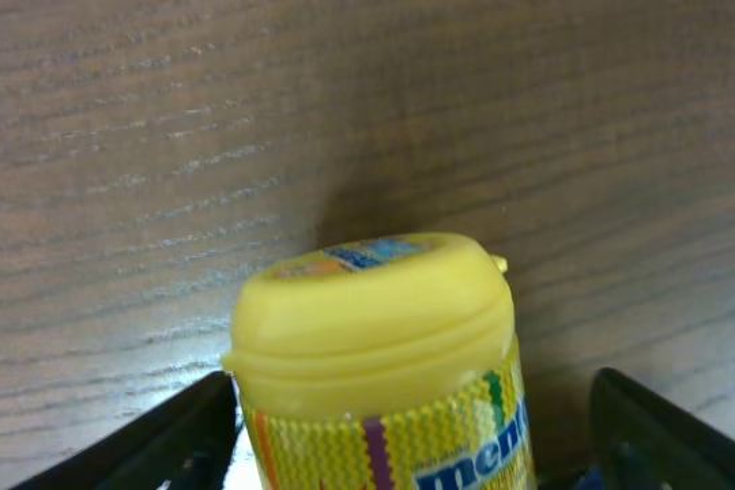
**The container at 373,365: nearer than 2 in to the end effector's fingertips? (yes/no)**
Yes.

